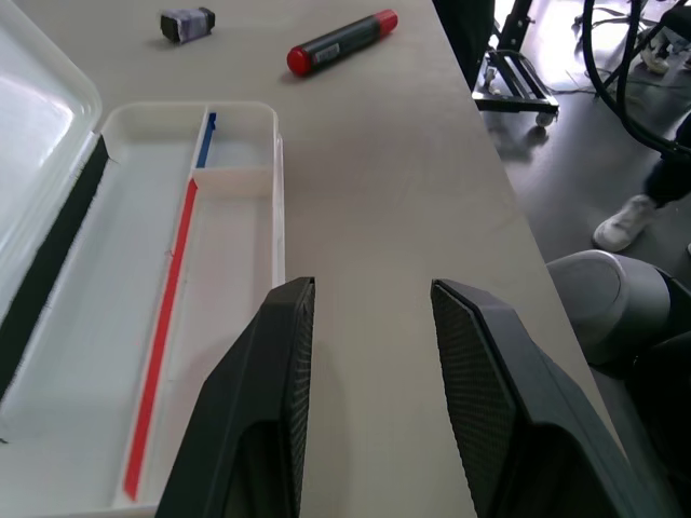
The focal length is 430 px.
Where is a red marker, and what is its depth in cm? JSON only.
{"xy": [342, 41], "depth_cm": 31.5}
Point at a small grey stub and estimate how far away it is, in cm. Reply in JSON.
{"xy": [186, 23], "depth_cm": 32.0}
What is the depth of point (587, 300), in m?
0.332
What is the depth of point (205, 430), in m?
0.058
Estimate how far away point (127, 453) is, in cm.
13.5
